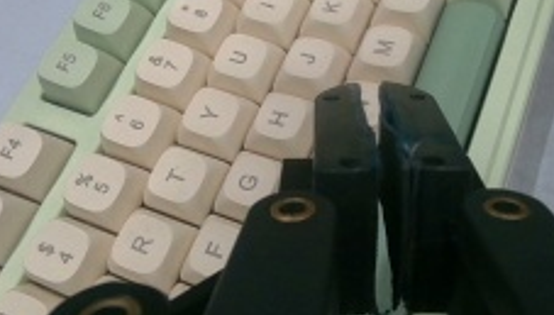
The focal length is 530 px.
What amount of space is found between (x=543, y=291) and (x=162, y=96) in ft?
0.385

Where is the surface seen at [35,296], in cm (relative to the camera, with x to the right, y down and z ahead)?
(-5.7, 3.3, 13.4)

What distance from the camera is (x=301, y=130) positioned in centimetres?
13.7

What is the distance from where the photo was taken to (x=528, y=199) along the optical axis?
0.249 feet

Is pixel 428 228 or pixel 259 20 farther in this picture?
pixel 259 20

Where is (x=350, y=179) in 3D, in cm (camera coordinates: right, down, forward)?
(1.2, 0.3, 8.2)

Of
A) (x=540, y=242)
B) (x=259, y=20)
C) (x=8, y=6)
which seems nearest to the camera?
(x=540, y=242)

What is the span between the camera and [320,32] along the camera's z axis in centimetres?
15.0

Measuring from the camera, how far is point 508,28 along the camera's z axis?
0.469ft

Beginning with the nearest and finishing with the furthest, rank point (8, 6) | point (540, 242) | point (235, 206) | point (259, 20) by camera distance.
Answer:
point (540, 242) → point (235, 206) → point (259, 20) → point (8, 6)

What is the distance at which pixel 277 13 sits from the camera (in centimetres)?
15.5

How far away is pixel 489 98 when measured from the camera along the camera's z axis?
13.5cm

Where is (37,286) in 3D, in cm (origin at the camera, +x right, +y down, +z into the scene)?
(-5.8, 3.2, 13.8)

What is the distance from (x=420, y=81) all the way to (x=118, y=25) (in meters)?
0.089

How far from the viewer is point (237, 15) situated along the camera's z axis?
0.529 ft

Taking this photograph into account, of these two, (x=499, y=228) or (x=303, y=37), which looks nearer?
(x=499, y=228)

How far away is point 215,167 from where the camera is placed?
14.1 cm

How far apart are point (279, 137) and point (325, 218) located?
0.208 ft

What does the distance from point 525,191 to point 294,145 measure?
2.65 inches

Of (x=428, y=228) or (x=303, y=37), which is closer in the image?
(x=428, y=228)

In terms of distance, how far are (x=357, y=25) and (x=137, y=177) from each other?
0.239 ft

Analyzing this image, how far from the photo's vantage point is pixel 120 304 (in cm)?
6.6
